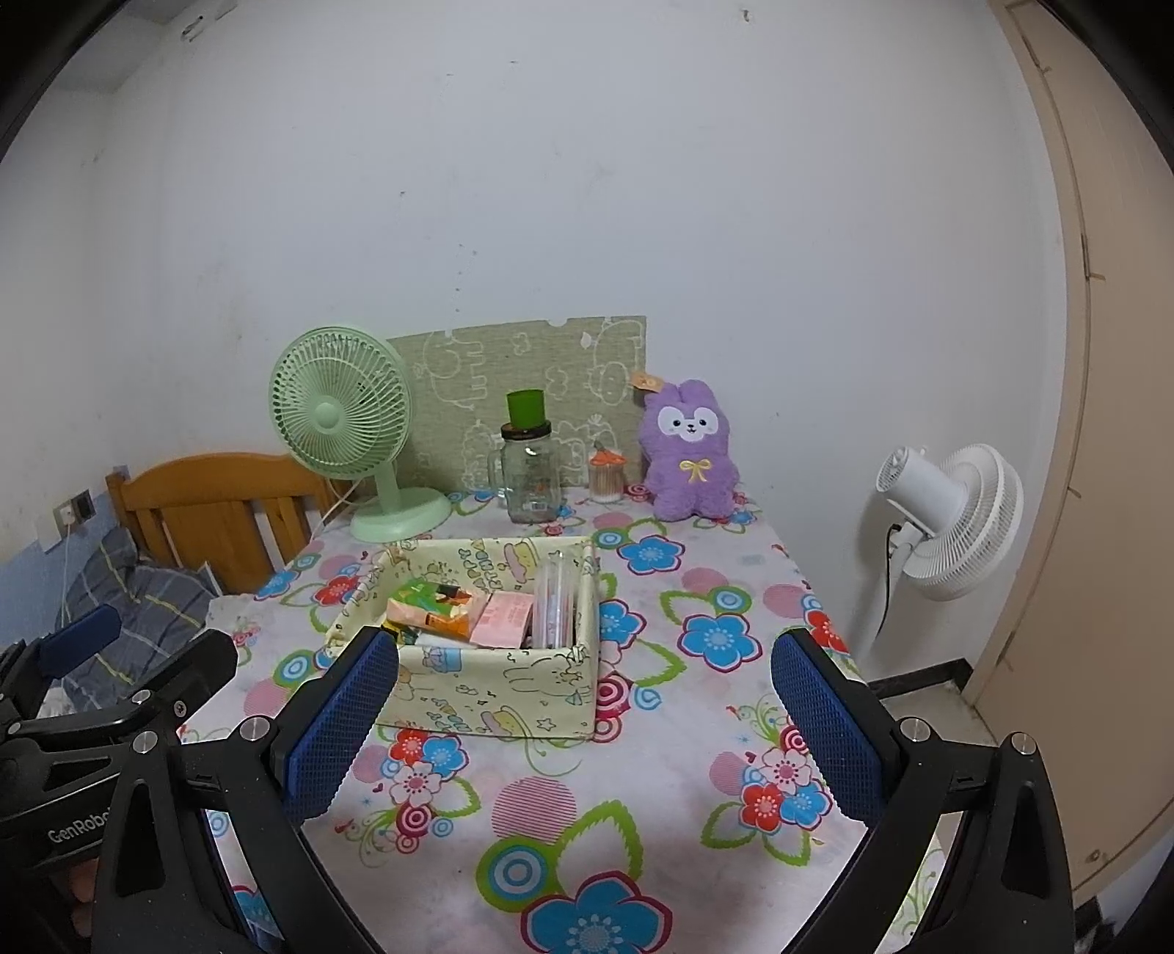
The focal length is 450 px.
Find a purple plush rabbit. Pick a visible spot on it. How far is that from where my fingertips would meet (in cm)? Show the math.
Where the fingertips would meet: pixel (587, 627), depth ≈ 12.9 cm
Purple plush rabbit: pixel (690, 478), depth ≈ 61.7 cm
Forward = object depth − fingertip depth = 61.7 − 12.9 = 48.8 cm
Right of the fingertips ≈ 14.8 cm
Down from the fingertips ≈ -7.0 cm
Distance = √(forward² + right² + down²) = √(48.8² + 14.8² + (-7.0)²) = 51.5 cm
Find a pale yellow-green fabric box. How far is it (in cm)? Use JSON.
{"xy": [540, 693], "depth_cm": 28.8}
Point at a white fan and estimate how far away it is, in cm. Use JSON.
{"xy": [963, 508], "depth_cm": 54.9}
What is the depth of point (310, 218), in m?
0.586
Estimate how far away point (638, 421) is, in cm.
73.8
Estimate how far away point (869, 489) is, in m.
0.765
